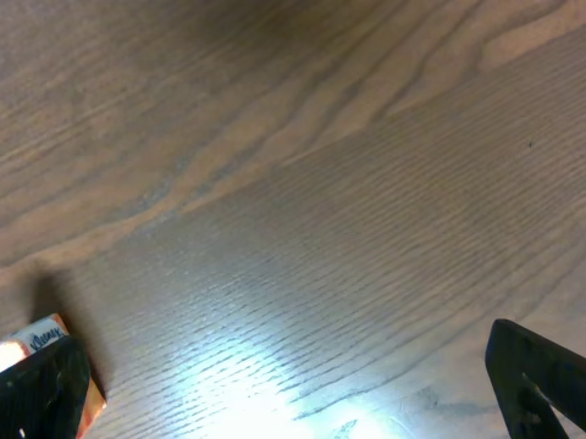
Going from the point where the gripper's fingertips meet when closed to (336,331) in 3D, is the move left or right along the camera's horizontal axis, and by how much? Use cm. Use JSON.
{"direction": "right", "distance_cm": 3.3}

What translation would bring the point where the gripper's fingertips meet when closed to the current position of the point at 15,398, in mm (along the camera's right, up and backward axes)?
(-46, 2, 26)

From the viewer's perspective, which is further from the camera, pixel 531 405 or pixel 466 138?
pixel 466 138

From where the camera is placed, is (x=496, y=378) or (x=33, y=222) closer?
(x=496, y=378)

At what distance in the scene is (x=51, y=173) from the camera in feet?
0.846

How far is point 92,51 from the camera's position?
253 millimetres

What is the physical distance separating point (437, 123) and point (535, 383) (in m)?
0.214

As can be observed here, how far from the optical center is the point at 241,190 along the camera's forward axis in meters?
0.264

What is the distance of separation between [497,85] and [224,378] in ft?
0.886

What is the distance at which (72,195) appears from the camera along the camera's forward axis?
10.22 inches

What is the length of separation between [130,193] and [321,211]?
0.129m

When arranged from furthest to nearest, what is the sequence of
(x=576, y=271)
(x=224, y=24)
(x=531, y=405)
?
(x=576, y=271) → (x=224, y=24) → (x=531, y=405)

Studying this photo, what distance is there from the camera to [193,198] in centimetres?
26.3

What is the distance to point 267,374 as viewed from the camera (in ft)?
0.897

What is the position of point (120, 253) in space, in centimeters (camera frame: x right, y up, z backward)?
(-11.7, -2.3, -26.4)

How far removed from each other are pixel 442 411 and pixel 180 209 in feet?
0.753

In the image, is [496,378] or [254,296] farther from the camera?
[254,296]

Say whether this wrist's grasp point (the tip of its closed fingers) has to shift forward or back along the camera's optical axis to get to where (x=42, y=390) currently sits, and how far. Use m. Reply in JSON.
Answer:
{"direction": "back", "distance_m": 0.018}

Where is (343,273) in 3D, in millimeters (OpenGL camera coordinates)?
(34, -37, -270)

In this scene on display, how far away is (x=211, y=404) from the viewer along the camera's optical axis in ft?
0.898

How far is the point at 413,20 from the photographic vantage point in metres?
0.260

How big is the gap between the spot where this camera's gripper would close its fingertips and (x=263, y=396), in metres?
0.201

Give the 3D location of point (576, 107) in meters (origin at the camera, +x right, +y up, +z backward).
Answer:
(0.188, 0.074, -0.268)

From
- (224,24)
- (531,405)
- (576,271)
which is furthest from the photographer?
(576,271)

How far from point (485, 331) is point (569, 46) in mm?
197

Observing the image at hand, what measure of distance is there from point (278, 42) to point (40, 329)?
9.42 inches

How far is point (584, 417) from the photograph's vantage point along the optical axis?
0.222 feet
